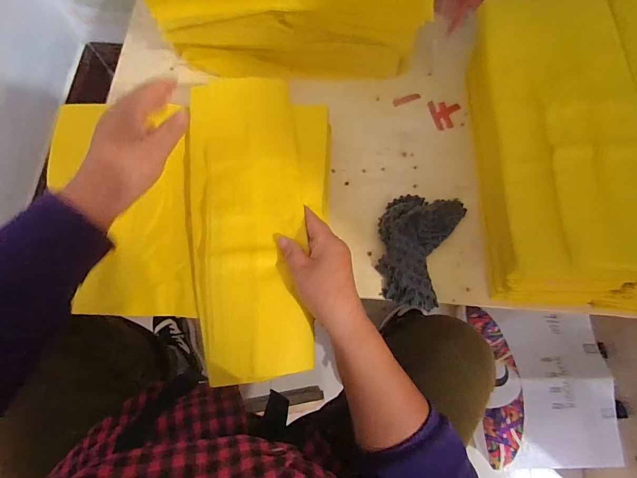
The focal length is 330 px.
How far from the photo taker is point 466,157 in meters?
0.47

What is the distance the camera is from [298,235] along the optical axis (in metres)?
0.35

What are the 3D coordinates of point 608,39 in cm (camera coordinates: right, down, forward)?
(32.2, -22.2, 36.2)

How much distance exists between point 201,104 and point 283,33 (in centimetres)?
16.9

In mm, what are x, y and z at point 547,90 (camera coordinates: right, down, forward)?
(247, -160, 352)

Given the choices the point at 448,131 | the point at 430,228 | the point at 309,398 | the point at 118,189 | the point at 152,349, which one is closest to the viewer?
the point at 118,189

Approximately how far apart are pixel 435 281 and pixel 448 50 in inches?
14.77

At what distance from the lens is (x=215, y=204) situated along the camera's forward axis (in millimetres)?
363

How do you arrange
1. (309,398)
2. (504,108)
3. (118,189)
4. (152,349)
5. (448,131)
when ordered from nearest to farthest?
(118,189) → (504,108) → (448,131) → (152,349) → (309,398)

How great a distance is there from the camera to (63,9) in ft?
2.67

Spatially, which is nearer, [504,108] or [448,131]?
[504,108]

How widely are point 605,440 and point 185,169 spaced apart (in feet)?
2.97

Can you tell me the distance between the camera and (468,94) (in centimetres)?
51.3

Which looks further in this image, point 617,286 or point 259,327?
point 617,286

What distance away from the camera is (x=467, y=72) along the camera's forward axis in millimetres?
515

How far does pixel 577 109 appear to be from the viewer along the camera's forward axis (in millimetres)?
335

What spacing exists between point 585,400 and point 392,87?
27.74 inches

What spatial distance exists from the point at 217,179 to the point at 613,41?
1.532ft

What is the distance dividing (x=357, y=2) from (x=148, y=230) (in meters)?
0.38

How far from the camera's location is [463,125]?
498mm

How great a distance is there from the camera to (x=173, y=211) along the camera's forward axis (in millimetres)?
390

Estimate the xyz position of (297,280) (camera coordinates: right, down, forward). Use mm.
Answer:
(-20, 41, 320)
